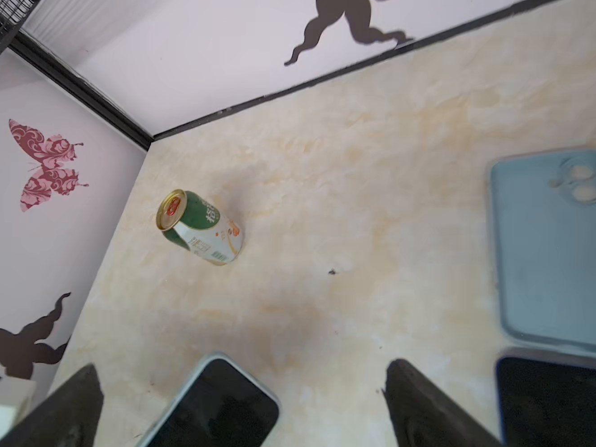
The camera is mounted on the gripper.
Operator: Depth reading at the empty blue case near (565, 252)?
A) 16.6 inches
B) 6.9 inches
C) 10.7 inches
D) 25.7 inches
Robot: C
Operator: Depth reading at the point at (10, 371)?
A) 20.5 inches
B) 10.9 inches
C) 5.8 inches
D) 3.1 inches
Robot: A
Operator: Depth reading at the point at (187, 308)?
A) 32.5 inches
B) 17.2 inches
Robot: B
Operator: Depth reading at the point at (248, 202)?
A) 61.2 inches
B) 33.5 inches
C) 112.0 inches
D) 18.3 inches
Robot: D
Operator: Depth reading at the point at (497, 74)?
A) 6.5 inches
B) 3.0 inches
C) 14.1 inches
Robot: C
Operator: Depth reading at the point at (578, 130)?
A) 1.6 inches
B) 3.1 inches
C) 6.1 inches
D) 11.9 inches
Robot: D
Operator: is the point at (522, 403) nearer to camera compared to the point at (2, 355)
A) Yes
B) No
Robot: A
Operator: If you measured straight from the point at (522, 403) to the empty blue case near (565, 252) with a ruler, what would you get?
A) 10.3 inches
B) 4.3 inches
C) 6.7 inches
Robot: B
